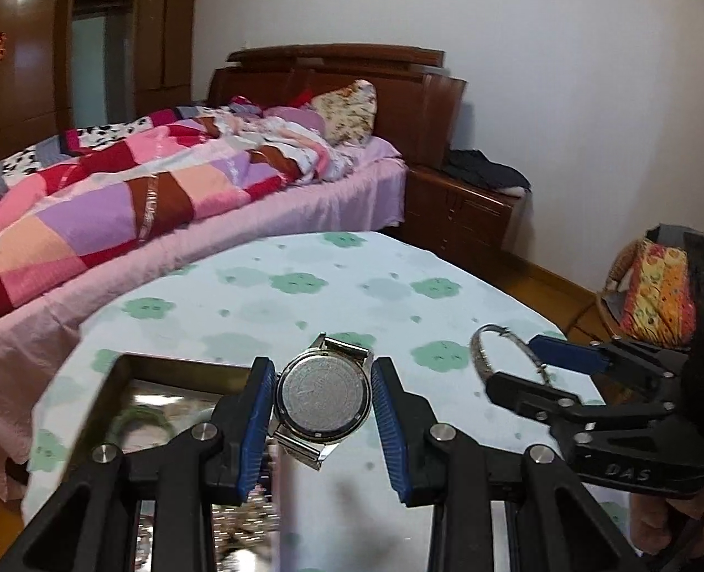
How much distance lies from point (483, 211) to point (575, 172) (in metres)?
0.593

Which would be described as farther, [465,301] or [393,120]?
[393,120]

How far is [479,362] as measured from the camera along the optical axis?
7.27 inches

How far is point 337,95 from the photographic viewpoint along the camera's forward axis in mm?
1594

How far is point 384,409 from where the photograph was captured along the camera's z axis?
0.099 metres

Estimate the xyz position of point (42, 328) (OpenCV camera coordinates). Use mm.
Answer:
(-656, 98, 498)

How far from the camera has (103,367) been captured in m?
0.264

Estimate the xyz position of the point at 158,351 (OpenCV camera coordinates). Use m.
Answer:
(-0.196, 0.069, 0.303)

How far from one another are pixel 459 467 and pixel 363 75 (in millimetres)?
1940

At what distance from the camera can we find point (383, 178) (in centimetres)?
141.7

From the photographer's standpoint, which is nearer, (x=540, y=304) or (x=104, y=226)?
(x=104, y=226)

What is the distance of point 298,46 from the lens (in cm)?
181.8

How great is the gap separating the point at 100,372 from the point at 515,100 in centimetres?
184.5

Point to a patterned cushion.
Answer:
(655, 290)

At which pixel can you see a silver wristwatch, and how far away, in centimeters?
[324,398], 11.7 centimeters

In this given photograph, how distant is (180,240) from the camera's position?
0.796 metres

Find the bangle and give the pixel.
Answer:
(483, 346)

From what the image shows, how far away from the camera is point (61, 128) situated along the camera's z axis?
5.996 ft

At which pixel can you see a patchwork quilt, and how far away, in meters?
[124, 208], 0.692 meters

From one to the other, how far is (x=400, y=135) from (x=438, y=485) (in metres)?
1.722

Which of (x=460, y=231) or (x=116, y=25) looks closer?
(x=460, y=231)

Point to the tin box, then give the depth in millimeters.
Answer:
[118, 368], 237 millimeters
